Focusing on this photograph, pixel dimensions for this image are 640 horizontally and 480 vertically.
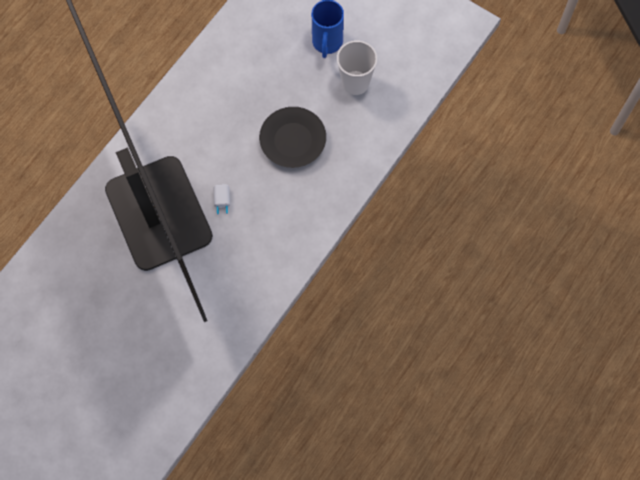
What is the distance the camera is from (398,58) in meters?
2.330

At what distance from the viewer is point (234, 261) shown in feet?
7.138

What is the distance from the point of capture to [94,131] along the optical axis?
129.23 inches

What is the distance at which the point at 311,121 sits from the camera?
2.266 metres

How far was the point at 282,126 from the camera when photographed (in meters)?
2.272

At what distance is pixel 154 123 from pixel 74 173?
103.3 cm

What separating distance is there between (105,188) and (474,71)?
4.983 ft

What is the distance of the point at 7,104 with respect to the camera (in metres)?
3.316

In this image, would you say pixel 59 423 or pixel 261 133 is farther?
pixel 261 133

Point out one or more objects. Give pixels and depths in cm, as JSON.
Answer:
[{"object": "mug", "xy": [327, 17], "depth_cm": 231.7}, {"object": "plate", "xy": [292, 137], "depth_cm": 226.4}]

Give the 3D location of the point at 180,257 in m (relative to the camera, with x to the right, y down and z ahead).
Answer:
(-0.217, 0.027, 1.654)

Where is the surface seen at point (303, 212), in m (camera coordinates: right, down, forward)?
(-0.034, -0.057, 2.210)

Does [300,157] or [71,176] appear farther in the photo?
[71,176]

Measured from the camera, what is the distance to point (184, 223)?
219.4 centimetres

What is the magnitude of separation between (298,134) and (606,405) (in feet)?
4.301

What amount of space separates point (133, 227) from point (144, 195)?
6.71 inches

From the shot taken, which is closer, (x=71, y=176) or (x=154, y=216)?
(x=154, y=216)

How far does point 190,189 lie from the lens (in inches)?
87.36
